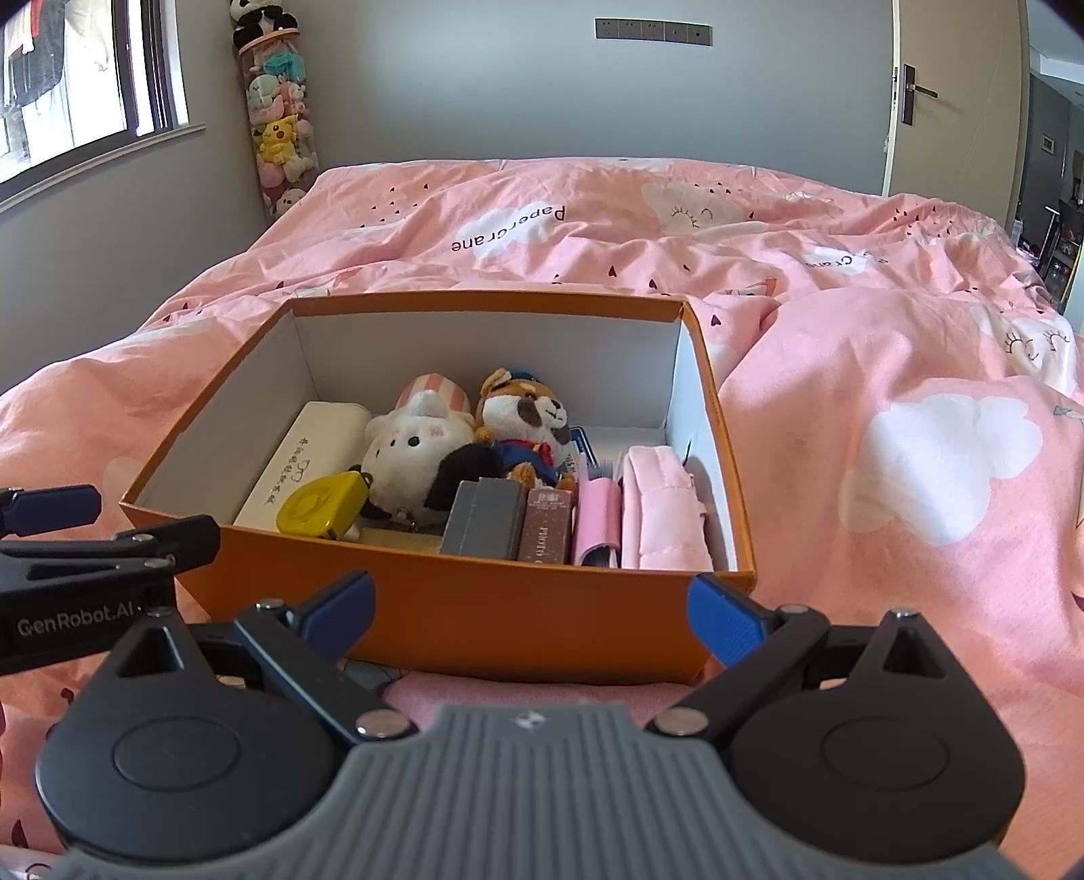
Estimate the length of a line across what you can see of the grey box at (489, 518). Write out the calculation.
Actual span ≈ 3.6 cm
Opposite edges: (451, 512), (521, 524)
Apparent span = √((521 − 451)² + (524 − 512)²) = 71 px
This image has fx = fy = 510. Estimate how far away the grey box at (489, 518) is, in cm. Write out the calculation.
Depth = focal length × actual span ÷ apparent span = 510 × 3.6 ÷ 71 = 25.9 cm
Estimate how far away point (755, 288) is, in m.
0.558
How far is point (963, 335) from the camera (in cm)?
36.4
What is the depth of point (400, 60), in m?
1.501
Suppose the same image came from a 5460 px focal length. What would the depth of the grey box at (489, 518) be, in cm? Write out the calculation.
Depth = focal length × actual span ÷ apparent span = 5460 × 3.6 ÷ 71 = 276.8 cm
